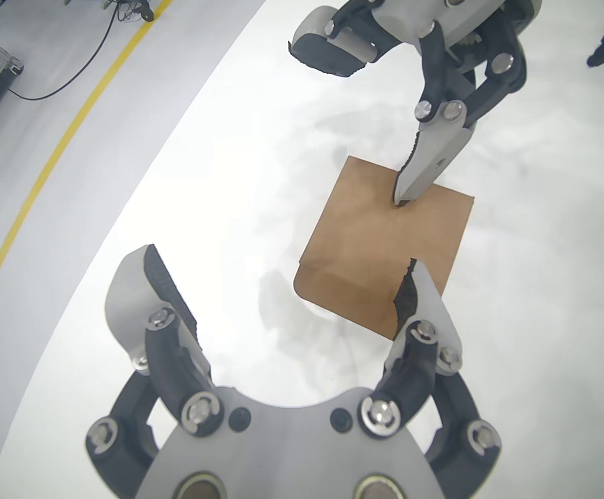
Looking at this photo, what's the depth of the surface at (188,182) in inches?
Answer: 10.7 in.
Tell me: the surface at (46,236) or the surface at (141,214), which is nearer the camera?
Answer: The surface at (141,214).
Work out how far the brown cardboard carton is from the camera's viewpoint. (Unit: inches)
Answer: 5.8 in.
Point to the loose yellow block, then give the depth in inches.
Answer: No loose yellow block visible.
